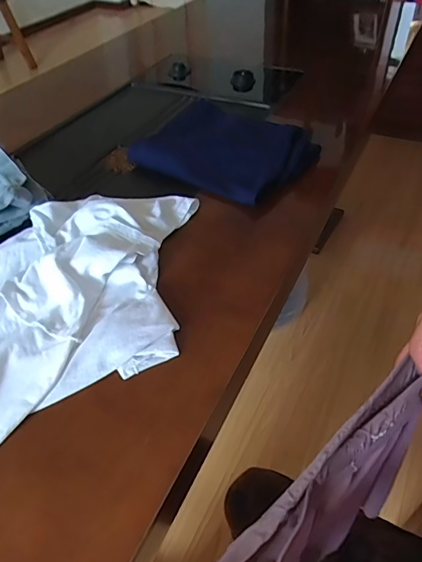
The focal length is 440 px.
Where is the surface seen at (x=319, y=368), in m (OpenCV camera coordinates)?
(0.311, 0.251, 1.249)

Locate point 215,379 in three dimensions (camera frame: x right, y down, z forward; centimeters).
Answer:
(0.5, 10.0, 44.5)

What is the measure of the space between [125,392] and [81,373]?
0.161 ft

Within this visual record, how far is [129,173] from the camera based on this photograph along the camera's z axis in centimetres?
78.1

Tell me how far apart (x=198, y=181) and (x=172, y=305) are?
0.265 meters

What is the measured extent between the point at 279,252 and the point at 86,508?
14.79 inches

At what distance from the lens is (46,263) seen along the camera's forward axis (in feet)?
1.674

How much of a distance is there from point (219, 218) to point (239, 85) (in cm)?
54.2

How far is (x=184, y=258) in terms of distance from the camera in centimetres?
57.6

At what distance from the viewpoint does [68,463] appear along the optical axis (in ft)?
1.226

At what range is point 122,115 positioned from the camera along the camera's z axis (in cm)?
100.2

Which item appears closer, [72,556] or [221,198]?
[72,556]

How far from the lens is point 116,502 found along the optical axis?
353mm

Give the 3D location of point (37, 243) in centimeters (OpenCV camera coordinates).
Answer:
(-22.3, -4.8, 55.8)

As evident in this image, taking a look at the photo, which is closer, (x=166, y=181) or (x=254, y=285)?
(x=254, y=285)

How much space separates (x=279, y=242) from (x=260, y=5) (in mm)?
2471

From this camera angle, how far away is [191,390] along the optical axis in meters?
0.435

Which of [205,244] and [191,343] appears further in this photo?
[205,244]

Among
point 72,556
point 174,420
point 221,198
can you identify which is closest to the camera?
point 72,556

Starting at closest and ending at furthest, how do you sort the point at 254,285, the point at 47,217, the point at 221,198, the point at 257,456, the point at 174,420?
the point at 174,420
the point at 254,285
the point at 47,217
the point at 221,198
the point at 257,456

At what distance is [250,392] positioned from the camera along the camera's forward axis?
115.9 cm

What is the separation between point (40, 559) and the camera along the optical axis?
1.052 feet

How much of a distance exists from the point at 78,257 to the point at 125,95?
2.093 ft
